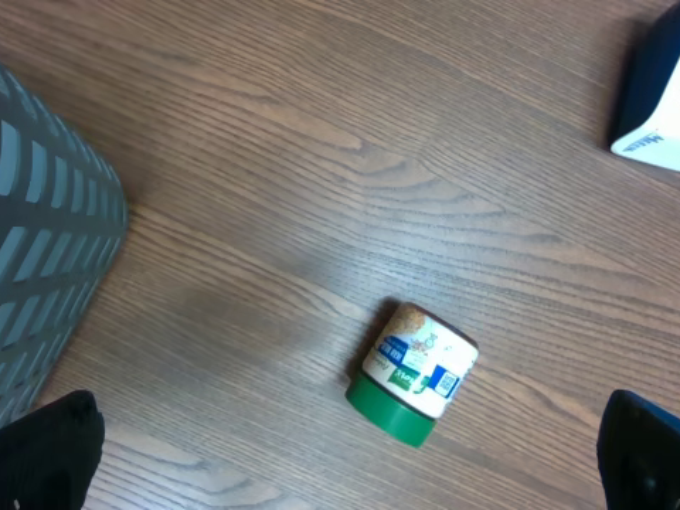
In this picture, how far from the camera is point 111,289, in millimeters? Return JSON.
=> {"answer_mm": 351}
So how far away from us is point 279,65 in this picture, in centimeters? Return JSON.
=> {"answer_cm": 36.9}
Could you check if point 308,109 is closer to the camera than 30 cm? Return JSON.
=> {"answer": false}
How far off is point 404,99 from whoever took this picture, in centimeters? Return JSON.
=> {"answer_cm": 38.0}
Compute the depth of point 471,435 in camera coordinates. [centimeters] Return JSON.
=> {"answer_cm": 38.2}
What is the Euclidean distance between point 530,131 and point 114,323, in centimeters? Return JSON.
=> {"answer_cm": 37.3}
